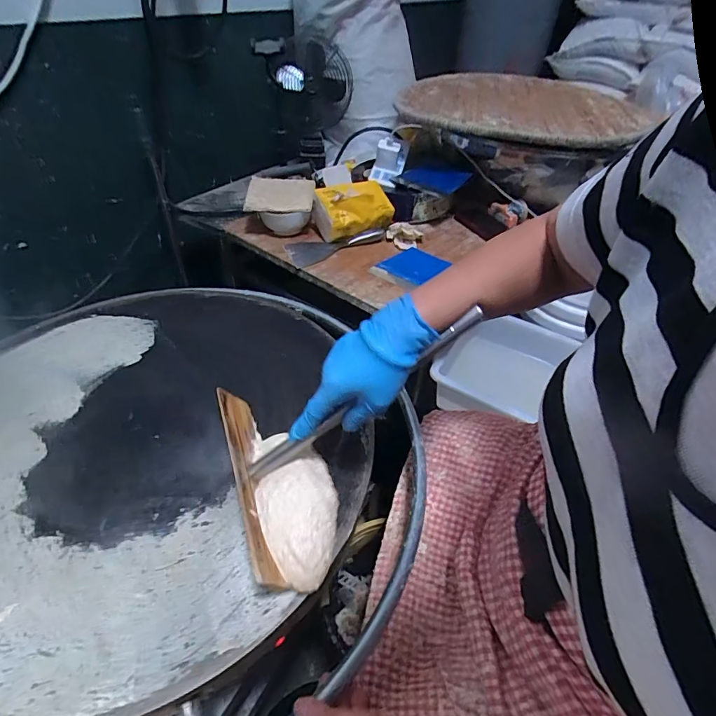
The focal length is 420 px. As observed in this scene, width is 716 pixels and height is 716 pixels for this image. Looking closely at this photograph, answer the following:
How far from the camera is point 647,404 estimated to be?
23.2 cm

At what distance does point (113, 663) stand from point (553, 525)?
377 millimetres

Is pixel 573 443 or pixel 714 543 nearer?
pixel 714 543

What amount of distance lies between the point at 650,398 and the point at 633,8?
6.409 feet

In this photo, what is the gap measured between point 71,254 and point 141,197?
0.735 ft

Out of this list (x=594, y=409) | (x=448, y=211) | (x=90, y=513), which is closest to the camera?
(x=594, y=409)

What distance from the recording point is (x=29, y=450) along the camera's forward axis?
497mm

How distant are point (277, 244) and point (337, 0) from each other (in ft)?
1.96

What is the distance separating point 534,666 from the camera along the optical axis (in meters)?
0.37

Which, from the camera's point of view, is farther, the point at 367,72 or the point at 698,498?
the point at 367,72

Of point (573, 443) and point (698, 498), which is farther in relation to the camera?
point (573, 443)

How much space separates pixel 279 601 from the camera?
1.292ft

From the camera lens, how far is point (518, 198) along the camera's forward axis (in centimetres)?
102.7

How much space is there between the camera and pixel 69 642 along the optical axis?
14.40 inches

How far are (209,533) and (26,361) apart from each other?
15.74 inches

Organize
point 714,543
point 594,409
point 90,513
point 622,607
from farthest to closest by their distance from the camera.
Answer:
point 90,513 > point 594,409 > point 622,607 > point 714,543

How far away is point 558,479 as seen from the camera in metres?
0.29

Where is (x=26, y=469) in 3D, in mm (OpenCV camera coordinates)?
(-377, 126, 480)

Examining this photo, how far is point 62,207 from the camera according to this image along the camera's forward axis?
0.96 m

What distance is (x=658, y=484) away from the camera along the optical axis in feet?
0.72

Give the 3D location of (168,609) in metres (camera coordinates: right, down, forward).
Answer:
(-0.173, 0.230, 0.386)

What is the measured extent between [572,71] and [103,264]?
1.77 m

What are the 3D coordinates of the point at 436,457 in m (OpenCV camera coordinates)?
(0.115, 0.145, 0.619)
